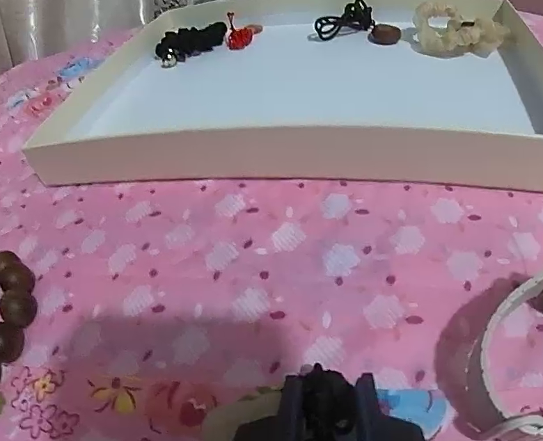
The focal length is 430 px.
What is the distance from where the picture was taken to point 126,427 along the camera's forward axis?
5.50 inches

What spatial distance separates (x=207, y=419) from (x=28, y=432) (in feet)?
0.275

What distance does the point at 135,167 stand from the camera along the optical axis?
0.775 ft

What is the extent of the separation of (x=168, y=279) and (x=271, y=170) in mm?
75

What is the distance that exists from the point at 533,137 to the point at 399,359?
117mm

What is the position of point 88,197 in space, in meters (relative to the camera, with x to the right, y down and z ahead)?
(-0.113, -0.017, 0.247)

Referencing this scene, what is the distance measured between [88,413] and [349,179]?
0.160 m

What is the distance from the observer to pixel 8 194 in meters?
0.276

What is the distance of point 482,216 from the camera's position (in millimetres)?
181

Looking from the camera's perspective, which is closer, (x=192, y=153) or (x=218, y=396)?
(x=218, y=396)

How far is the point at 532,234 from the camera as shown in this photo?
16.8cm

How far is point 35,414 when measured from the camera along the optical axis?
0.149 metres

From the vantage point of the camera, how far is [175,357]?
15.8 centimetres

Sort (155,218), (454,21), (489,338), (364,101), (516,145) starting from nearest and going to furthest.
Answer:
(489,338) → (516,145) → (155,218) → (364,101) → (454,21)

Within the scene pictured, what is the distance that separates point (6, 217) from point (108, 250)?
0.112 m

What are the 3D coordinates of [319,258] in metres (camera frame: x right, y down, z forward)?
(0.020, 0.016, 0.180)

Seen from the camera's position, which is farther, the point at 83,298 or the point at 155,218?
the point at 155,218

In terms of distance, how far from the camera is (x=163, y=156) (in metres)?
0.226

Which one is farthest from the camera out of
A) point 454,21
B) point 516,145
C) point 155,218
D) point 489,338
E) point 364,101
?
point 454,21

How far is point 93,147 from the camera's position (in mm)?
231

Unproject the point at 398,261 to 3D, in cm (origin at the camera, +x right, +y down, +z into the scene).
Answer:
(5.2, 1.6, 17.2)

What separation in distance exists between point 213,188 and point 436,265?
0.395 feet
